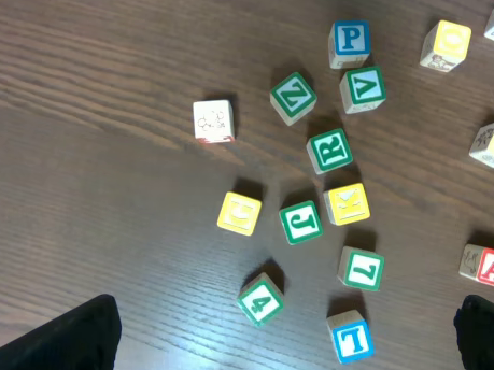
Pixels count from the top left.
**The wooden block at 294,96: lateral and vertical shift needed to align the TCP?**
0.8 cm to the right and 1.6 cm up in the gripper's own frame.

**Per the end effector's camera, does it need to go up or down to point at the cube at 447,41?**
Up, in the image.

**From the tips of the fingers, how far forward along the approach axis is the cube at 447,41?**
25.6 cm.

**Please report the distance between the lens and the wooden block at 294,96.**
Somewhere near 29.3 cm.

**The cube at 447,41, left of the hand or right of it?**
I'd say right.

